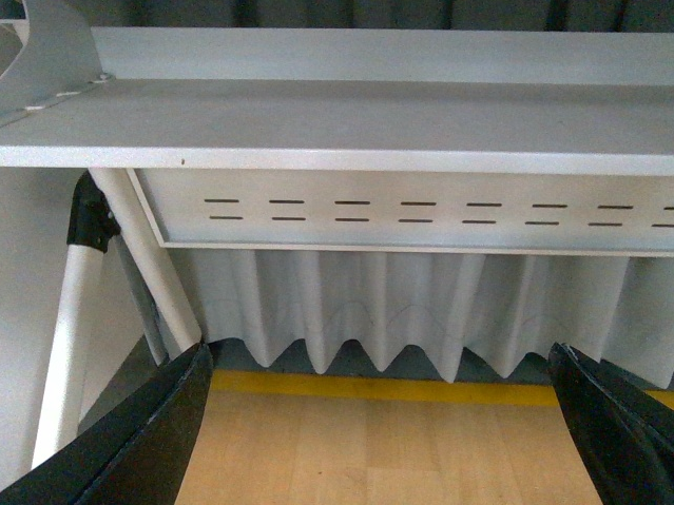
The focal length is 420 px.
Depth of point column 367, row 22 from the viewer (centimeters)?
It's roughly 54.9 centimeters from the lens.
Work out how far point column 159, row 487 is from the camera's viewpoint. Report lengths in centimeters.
The depth is 7.7 centimeters.
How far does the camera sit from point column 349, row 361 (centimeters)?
Somewhere near 83.0 centimeters.
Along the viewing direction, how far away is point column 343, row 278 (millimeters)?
Depth: 725 millimeters.
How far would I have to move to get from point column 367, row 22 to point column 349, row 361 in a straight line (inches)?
My estimate is 23.1 inches.
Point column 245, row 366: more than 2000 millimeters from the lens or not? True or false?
false
